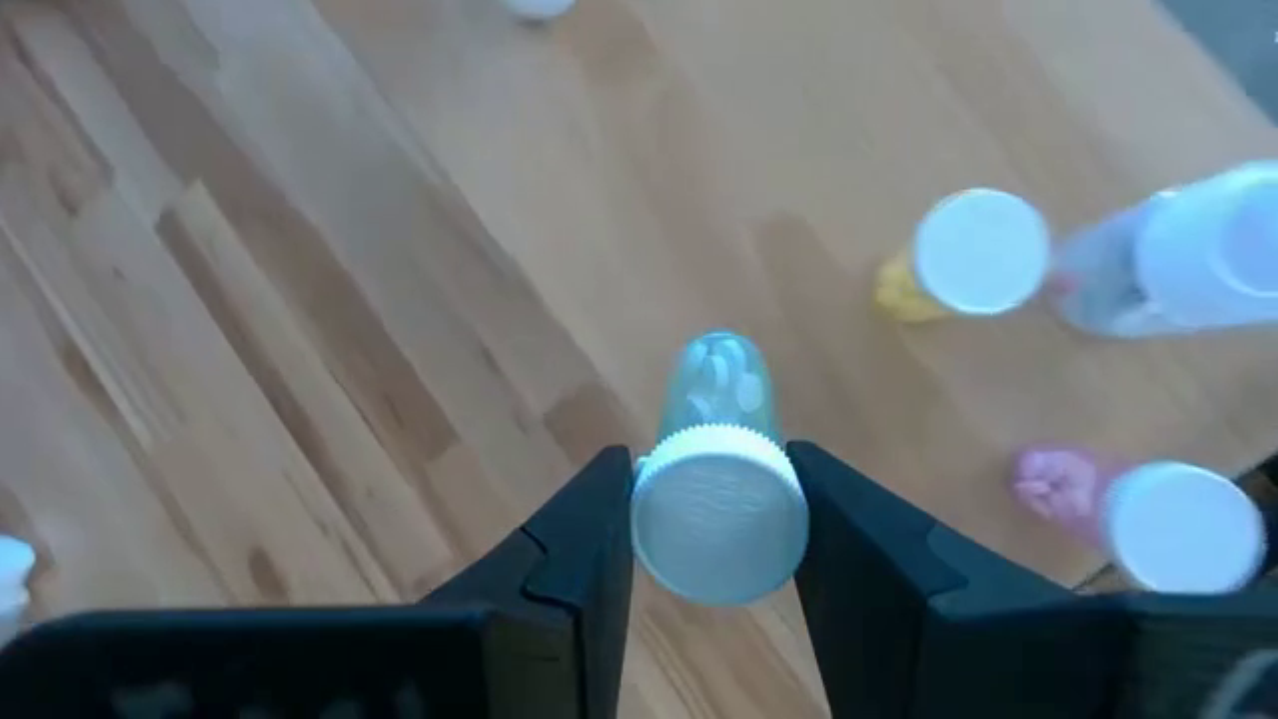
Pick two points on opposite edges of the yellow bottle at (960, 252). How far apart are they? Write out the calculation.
Actual size ≈ 2.5 cm
Edge pixels: (955, 194), (967, 313)
Size in the image = √((967 − 955)² + (313 − 194)²) = 120 px
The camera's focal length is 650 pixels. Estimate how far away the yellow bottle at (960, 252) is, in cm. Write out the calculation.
Distance from the camera = focal length × actual size ÷ size in the image = 650 × 2.5 ÷ 120 = 13.5 cm
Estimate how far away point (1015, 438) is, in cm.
18.8
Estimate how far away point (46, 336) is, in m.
0.412
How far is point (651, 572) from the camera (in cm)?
9.2
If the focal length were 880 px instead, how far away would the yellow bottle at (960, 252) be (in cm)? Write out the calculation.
Distance from the camera = focal length × actual size ÷ size in the image = 880 × 2.5 ÷ 120 = 18.3 cm
